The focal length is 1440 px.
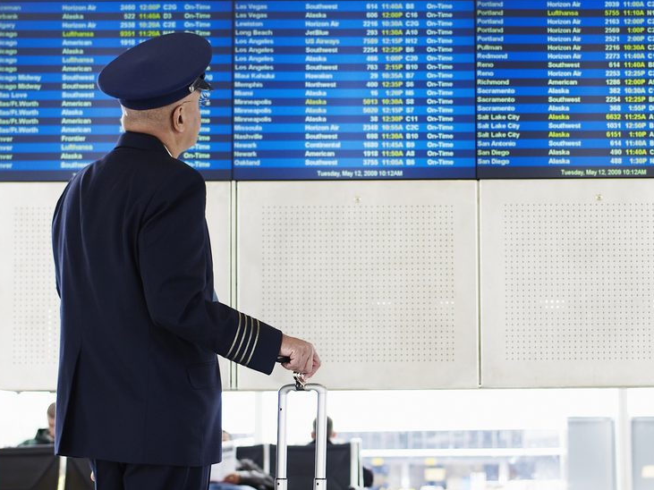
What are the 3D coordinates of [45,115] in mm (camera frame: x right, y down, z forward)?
(-1005, -461, 5341)

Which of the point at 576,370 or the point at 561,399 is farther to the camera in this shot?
the point at 561,399

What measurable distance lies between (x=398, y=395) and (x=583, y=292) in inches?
305

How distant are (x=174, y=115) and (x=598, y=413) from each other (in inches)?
367

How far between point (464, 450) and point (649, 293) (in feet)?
25.3

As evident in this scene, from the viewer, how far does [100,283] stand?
366 cm

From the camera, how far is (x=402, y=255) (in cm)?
515

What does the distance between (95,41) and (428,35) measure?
3.95 ft

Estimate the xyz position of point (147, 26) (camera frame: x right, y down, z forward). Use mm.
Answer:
(-641, -787, 5333)

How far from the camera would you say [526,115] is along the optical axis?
5180 millimetres

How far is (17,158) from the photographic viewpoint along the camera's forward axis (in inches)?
210

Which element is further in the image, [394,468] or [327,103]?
[394,468]

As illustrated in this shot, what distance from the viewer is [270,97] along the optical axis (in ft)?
17.3

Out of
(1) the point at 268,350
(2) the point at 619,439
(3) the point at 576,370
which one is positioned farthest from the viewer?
(2) the point at 619,439

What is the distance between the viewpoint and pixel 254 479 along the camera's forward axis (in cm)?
1001

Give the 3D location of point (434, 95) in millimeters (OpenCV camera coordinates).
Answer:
(390, -541, 5212)

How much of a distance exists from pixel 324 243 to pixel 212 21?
904 millimetres

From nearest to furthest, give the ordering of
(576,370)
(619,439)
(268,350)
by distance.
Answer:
(268,350), (576,370), (619,439)

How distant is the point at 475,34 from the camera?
5226mm

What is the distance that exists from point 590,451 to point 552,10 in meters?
7.77

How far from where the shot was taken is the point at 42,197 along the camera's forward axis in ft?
17.3

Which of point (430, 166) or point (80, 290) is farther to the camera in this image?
point (430, 166)

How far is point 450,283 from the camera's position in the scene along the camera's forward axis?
16.8 ft
